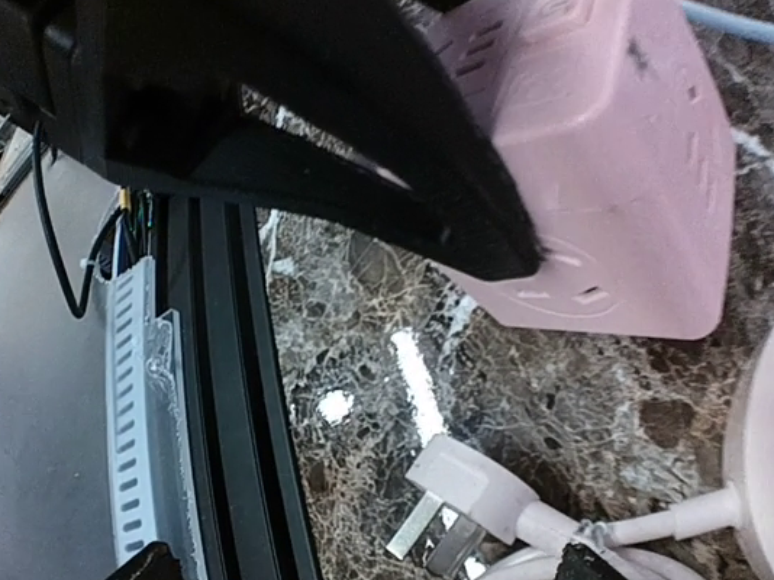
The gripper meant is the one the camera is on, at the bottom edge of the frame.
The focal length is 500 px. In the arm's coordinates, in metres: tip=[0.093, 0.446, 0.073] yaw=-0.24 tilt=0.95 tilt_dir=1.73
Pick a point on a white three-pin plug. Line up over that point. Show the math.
White three-pin plug: at (461, 505)
Spot straight below the gripper: (445, 561)
Gap right in the image ≈ 0.011 m
Gap up in the image ≈ 0.016 m
Image right, in the arm's axes = (cos(yaw), sin(yaw)) = (cos(-0.24), sin(-0.24)) = (0.971, -0.238)
Image up, in the arm's axes = (-sin(yaw), cos(yaw)) = (0.238, 0.971)
Move = gap right × image right + gap up × image up = 0.011 × (0.971, -0.238) + 0.016 × (0.238, 0.971) = (0.014, 0.013) m
New position = tip + move = (0.093, 0.446) + (0.014, 0.013) = (0.107, 0.459) m
Distance to move = √(0.014² + 0.013²) = 0.019 m
Lined up already (within 0.02 m)? 0.019 < 0.02, so yes
